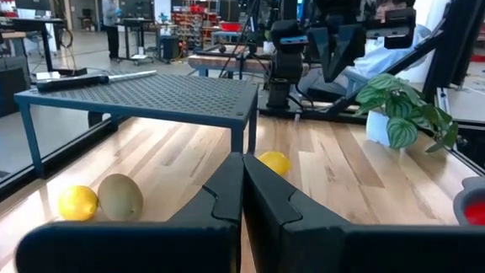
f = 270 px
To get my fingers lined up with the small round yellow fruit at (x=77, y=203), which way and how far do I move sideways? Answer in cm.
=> Left 19.8 cm.
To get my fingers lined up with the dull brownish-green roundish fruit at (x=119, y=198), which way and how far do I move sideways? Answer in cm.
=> Left 14.3 cm.
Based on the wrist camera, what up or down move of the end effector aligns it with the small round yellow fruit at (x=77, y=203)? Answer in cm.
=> Down 16.8 cm.
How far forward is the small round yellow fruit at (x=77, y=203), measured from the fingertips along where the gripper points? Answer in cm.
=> 20.5 cm.
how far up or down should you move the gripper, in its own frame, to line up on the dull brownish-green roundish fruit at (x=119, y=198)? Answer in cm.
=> Down 16.8 cm.
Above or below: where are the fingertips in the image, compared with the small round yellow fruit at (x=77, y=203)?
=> Above.
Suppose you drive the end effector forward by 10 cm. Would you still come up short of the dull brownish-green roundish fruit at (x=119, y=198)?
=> Yep.
